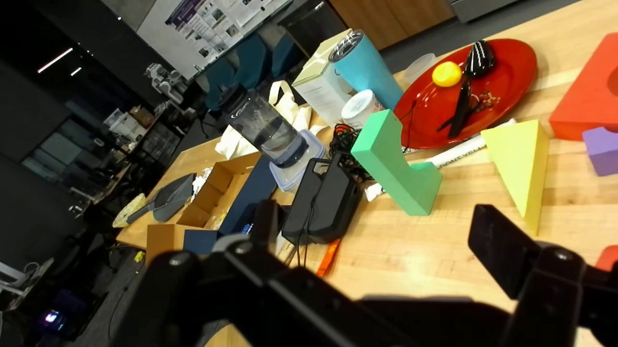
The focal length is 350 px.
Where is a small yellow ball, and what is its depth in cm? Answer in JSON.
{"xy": [447, 73], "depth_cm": 66.4}
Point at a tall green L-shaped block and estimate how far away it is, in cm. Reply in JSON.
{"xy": [393, 169], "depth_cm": 48.4}
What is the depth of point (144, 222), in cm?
168.9
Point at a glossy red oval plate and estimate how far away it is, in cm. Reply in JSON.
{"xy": [517, 73], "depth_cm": 56.4}
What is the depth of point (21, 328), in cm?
420.7
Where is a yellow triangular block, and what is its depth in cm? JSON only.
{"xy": [521, 163], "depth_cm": 42.5}
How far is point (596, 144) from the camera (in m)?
0.375
